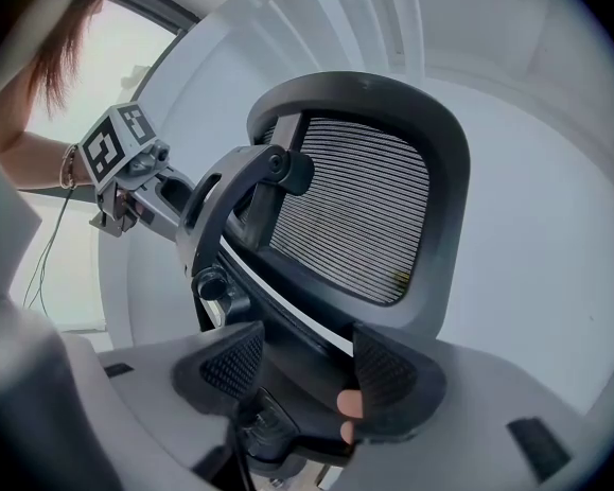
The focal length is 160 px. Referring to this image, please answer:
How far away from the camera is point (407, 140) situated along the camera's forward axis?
3.85 inches

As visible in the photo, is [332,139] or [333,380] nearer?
[333,380]

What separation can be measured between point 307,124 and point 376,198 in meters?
0.085

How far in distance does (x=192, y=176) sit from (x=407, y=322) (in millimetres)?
722

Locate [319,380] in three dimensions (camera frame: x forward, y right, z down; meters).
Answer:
(0.087, 0.008, 0.089)

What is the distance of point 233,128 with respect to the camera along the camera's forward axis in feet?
1.652

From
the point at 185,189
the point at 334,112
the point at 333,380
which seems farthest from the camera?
the point at 185,189

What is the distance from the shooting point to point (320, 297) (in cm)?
10.3

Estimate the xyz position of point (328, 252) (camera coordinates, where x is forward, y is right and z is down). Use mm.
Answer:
(120, 16, 6)

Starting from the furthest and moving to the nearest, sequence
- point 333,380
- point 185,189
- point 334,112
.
point 185,189
point 334,112
point 333,380

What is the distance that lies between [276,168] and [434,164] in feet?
0.379

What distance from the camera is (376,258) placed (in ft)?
0.358

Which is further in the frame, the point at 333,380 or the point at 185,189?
the point at 185,189

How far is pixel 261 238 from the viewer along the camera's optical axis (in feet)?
0.407

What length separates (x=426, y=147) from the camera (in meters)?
0.088

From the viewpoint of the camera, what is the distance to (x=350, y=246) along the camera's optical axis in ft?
0.377

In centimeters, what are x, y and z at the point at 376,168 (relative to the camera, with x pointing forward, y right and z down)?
(10.7, 5.2, -5.8)

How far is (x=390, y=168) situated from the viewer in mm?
104

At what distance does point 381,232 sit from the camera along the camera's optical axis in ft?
0.357

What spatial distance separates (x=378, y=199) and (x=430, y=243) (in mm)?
48

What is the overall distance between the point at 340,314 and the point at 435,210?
98mm
